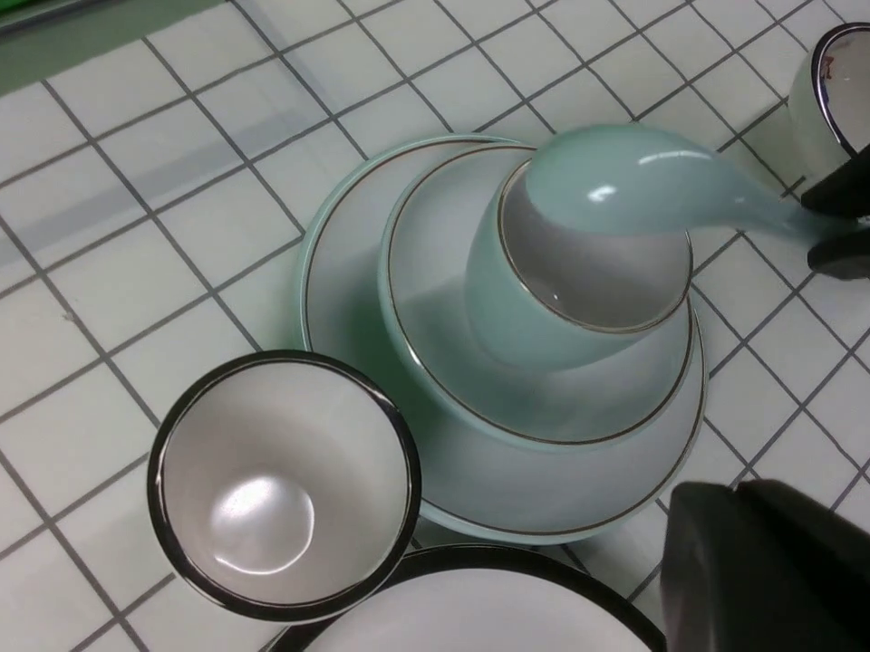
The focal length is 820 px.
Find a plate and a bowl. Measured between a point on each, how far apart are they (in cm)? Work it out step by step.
Plate: at (470, 599), depth ≈ 29.4 cm
Bowl: at (285, 465), depth ≈ 28.3 cm
Difference across the image ≈ 8.2 cm
Depth difference = 29.4 − 28.3 = 1.1 cm
Total distance = √(difference across the image² + depth difference²) = √(8.2² + 1.1²) = 8.3 cm
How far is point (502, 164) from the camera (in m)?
0.331
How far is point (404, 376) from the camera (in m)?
0.321
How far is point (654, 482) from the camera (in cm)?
32.7
